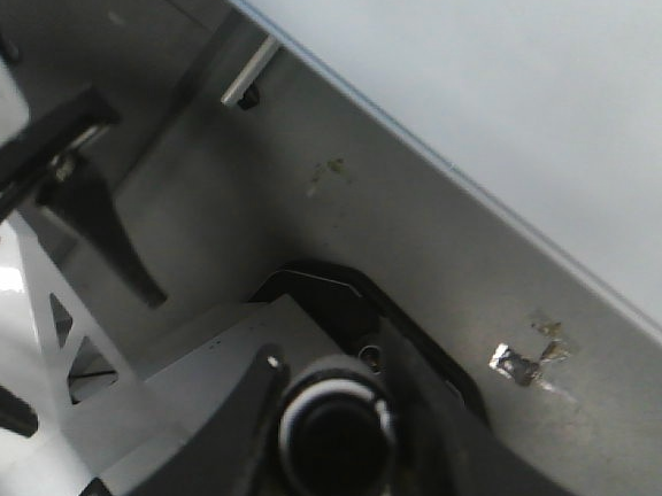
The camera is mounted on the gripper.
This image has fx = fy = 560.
Question: The surface at (137, 214) from the surface at (294, 84), distance?
Answer: 1.5 feet

Question: The surface at (255, 209) from the surface at (305, 380), distance?
Answer: 3.8 feet

Question: The surface at (168, 132) from the surface at (270, 308), distance?
Answer: 2.0 feet

Question: How far does the surface at (294, 84) lie from the point of view of this shot?
Answer: 4.0 feet

Question: Which of the surface at (255, 209) and the surface at (137, 405) is at the greater distance from the camera?
Answer: The surface at (255, 209)

Question: For this image, is the camera closer to the surface at (305, 380) or not, when compared with the surface at (270, 308)? Yes or no?
Answer: Yes

Question: How far into the scene is the surface at (137, 214), counting from the camera?
Answer: 4.3 feet

Question: Tell me the distance from the viewpoint to the surface at (168, 132).
Answer: 4.3 feet

